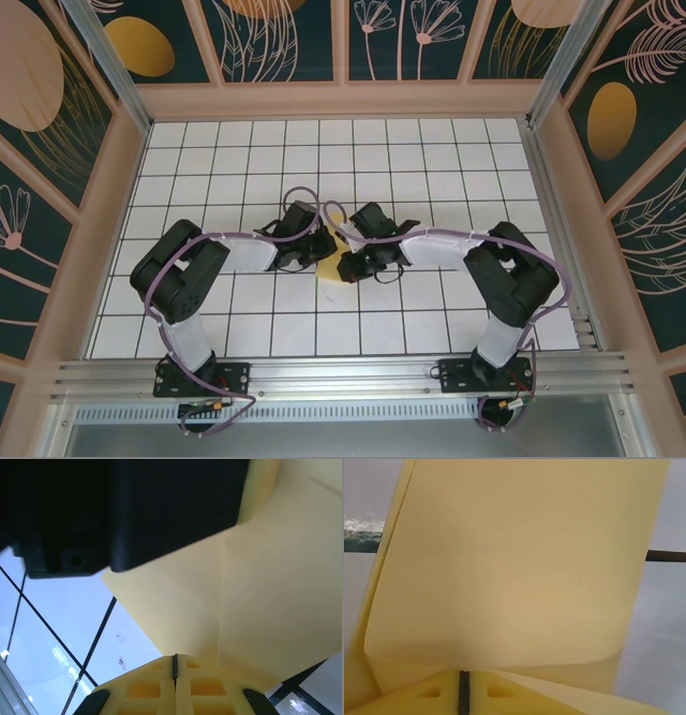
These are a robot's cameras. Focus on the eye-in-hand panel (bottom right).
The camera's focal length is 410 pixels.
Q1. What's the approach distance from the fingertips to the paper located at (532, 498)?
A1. Approximately 1.1 in.

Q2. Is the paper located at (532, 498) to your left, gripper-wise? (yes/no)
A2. No.

